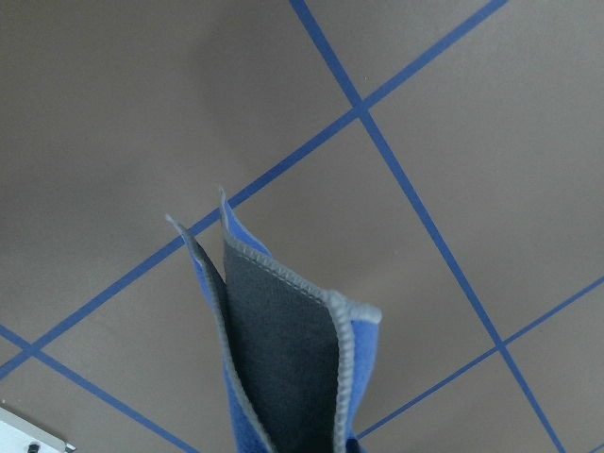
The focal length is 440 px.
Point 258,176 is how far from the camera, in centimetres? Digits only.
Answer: 40.4
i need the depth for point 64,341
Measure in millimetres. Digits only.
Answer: 435
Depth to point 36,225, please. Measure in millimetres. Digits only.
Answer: 378
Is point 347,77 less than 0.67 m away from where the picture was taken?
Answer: yes
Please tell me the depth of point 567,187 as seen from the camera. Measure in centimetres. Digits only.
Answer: 49.4
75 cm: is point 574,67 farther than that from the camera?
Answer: no
